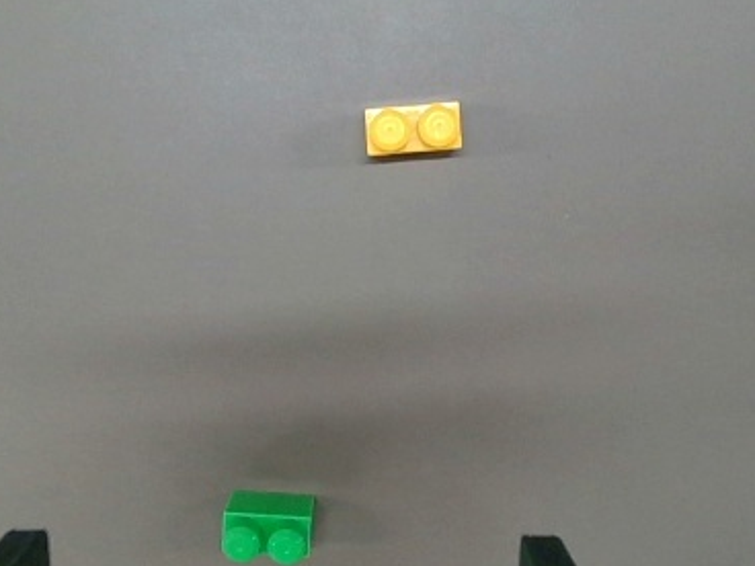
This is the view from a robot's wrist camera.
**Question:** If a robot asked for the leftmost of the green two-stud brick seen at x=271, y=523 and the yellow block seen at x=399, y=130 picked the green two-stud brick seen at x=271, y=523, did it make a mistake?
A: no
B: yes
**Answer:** A

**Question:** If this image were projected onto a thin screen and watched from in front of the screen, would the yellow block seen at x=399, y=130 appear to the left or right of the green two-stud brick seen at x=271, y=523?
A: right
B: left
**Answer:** A

